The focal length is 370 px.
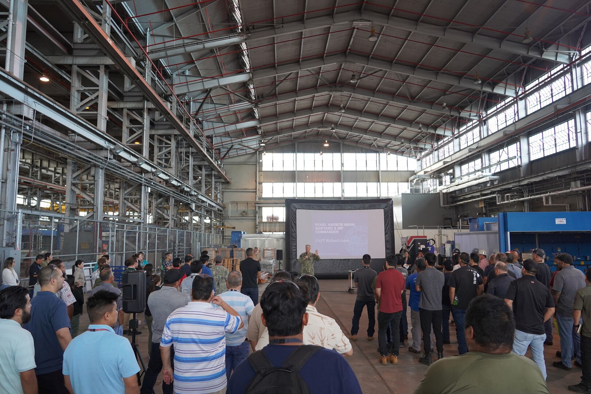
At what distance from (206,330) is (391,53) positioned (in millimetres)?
18063

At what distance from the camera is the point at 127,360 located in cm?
220

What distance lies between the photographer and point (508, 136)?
19219mm

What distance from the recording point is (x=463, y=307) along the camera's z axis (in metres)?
5.50

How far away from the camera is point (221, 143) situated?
25.7 metres

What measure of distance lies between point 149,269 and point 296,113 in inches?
794

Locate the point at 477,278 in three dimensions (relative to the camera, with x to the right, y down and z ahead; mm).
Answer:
(2746, 1226, 5512)

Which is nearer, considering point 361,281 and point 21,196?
point 361,281

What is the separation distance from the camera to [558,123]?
677 inches

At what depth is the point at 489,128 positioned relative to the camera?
22.1 metres

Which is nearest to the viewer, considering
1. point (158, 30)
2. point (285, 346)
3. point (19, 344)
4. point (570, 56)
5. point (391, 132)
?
point (285, 346)

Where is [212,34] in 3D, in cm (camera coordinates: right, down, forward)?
(-328, -642, 1438)

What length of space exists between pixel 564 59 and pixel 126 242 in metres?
19.2

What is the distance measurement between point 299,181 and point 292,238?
1568 cm

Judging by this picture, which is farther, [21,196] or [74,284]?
[21,196]

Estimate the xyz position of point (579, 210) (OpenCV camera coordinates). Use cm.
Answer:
(1229, 58, 1580)

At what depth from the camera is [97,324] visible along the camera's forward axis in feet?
7.46

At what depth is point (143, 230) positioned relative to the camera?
1375 cm

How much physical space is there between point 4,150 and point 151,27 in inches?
287

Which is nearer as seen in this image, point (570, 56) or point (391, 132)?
point (570, 56)

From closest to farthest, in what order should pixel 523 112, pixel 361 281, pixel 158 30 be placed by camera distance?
pixel 361 281
pixel 158 30
pixel 523 112

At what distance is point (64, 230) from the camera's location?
32.8ft

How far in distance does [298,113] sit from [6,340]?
2396 centimetres
